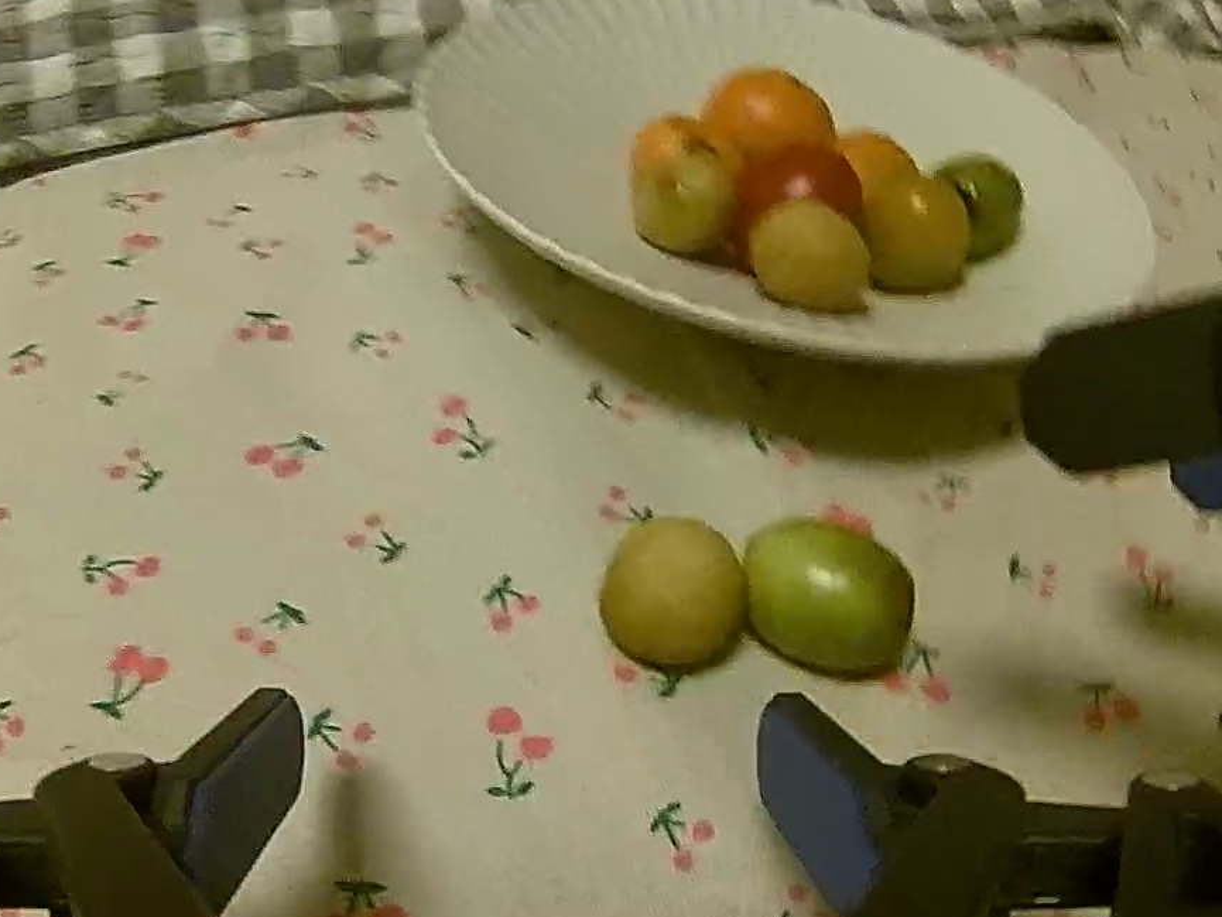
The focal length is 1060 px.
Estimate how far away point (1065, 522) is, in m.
0.223
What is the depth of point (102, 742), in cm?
18.2
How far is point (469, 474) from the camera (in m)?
0.230
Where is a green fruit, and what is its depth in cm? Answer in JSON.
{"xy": [829, 596], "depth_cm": 18.6}
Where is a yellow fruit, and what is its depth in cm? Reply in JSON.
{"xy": [670, 592], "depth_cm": 18.4}
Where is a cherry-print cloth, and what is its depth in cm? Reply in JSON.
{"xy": [52, 434], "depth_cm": 23.9}
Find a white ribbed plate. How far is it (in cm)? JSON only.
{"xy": [547, 109], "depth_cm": 30.2}
